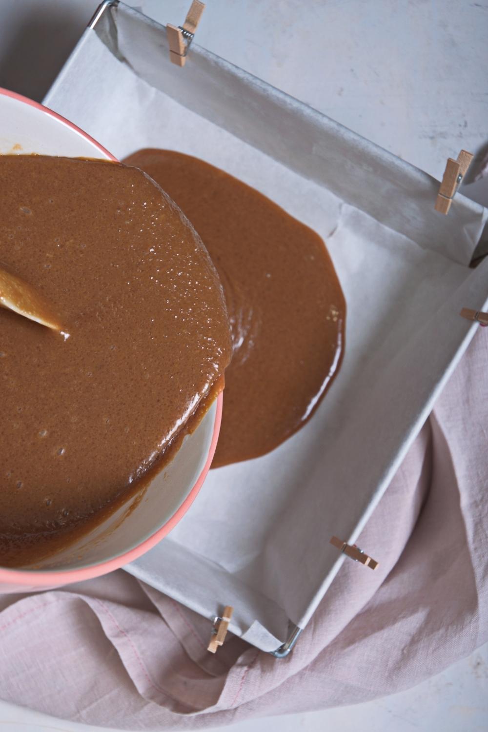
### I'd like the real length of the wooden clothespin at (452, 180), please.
34 millimeters

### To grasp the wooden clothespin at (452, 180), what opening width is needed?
9 millimeters

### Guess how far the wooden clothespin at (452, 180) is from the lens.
501 millimeters

